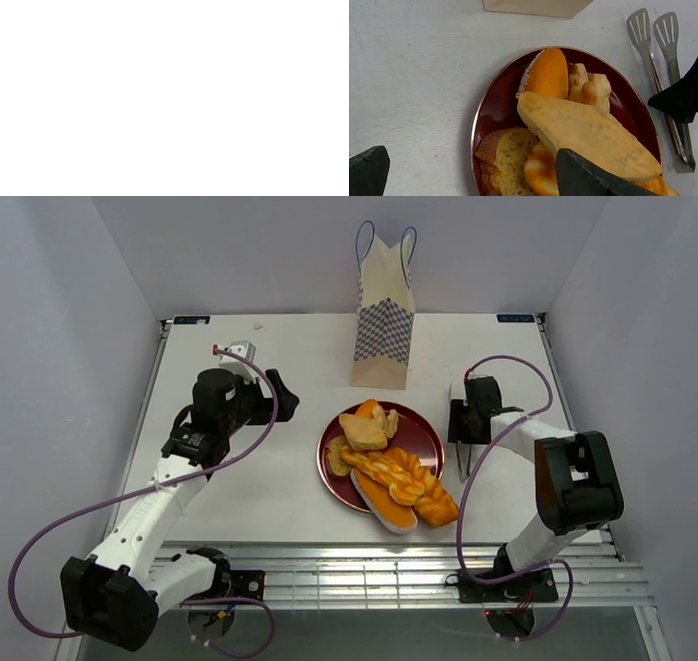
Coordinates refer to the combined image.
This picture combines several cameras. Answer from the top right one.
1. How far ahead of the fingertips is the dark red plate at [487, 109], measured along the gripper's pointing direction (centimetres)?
Only counting the approach direction, the dark red plate at [487, 109] is forward of the fingertip plane by 17.0 cm.
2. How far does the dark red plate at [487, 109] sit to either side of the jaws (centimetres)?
The side offset from the fingertips to the dark red plate at [487, 109] works out to 1.2 cm right.
